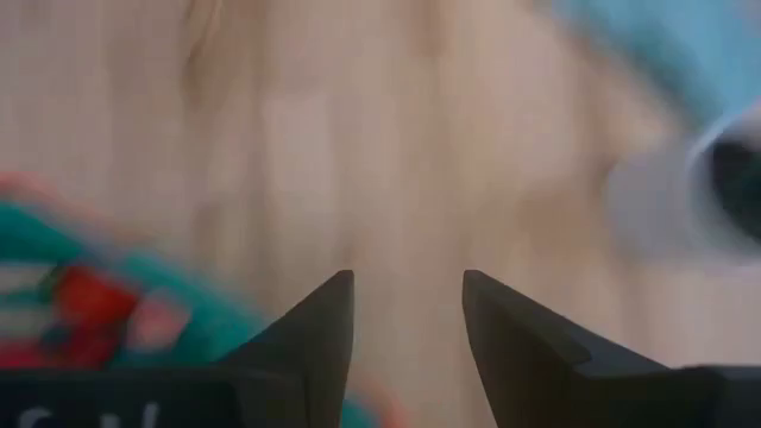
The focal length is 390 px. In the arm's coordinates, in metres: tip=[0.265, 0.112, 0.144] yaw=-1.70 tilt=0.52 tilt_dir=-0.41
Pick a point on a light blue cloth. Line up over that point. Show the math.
Light blue cloth: at (687, 41)
Where the gripper would land: (355, 275)
Gap right in the picture ≈ 0.299 m
Gap up in the picture ≈ 0.210 m
Picture right, in the arm's axes = (cos(yaw), sin(yaw)) = (cos(-1.70), sin(-1.70)) = (-0.129, -0.992)
Picture up, in the arm's axes = (-sin(yaw), cos(yaw)) = (0.992, -0.129)
Move = gap right · picture right + gap up · picture up = 0.299 · (-0.129, -0.992) + 0.210 · (0.992, -0.129) = (0.170, -0.324) m
Target = tip + move = (0.265, 0.112) + (0.170, -0.324) = (0.435, -0.212) m
Length of the move = √(0.170² + (-0.324)²) = 0.366 m
Lined up already (within 0.02 m)? 0.366 ≥ 0.02, so no
